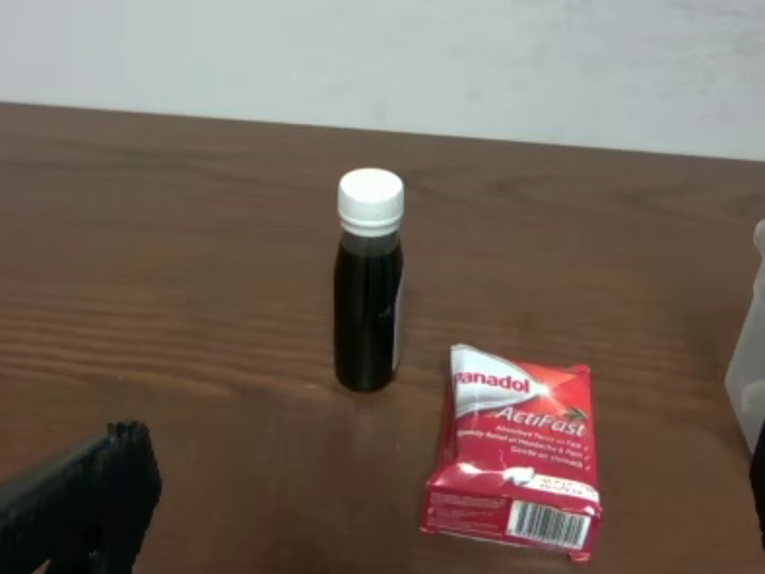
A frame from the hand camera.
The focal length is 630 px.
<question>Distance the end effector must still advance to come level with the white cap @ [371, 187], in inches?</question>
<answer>7.4 in.</answer>
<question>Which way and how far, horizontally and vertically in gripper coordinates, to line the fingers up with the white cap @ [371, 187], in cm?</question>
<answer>Go 3.0 cm left and 3.6 cm down.</answer>
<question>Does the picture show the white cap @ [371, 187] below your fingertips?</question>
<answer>No.</answer>
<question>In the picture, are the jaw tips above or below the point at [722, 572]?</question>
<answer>In the picture, the jaw tips are above the point at [722, 572].</answer>
